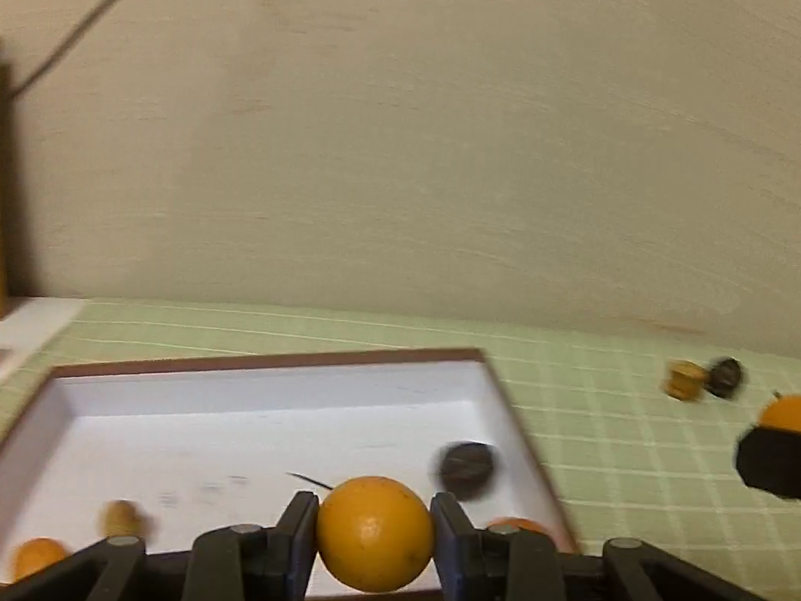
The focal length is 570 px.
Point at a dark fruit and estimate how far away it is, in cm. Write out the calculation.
Pixel: (469, 461)
Opposite edges: (435, 471), (497, 471)
Apparent span = 497 - 435 = 62 px
Physical span ≈ 3.6 cm
Distance from the camera = focal length · physical span / apparent span = 570 · 3.6 / 62 = 33.1 cm
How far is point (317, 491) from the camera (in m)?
0.337
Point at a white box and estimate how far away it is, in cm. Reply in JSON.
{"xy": [209, 418], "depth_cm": 39.9}
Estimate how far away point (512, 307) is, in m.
0.557
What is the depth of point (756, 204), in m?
0.455
